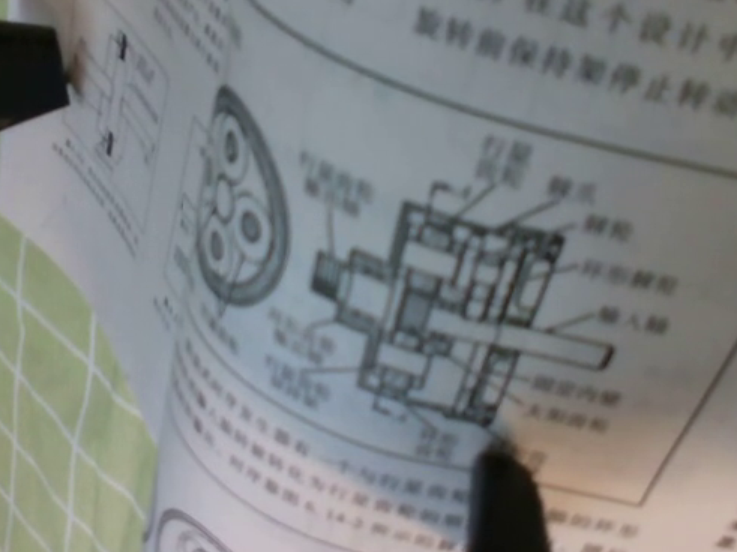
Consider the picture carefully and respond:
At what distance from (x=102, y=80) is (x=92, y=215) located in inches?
1.71

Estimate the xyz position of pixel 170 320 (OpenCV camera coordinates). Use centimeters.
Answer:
(-5.1, 1.1, 23.2)

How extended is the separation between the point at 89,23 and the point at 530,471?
0.634 feet

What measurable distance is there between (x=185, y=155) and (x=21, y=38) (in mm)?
69

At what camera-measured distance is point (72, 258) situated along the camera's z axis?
0.943ft

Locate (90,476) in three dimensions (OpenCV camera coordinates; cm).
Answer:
(-10.5, 7.6, 34.1)

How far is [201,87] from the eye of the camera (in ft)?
0.665

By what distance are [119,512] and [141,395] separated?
3.90 inches

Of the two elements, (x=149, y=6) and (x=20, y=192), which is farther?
(x=20, y=192)

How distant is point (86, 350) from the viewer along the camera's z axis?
31.7cm

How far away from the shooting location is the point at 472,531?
96 mm

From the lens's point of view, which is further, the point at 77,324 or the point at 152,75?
the point at 77,324

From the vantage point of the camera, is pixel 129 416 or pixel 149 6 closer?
pixel 149 6

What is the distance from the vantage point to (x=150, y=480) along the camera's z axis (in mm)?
312

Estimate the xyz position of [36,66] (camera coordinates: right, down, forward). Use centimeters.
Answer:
(-9.2, -5.8, 24.9)

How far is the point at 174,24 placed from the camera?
0.691 ft

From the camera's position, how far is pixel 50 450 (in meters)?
0.359

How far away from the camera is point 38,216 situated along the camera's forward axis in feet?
0.988

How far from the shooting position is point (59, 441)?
13.83 inches

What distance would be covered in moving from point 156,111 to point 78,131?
0.052 metres
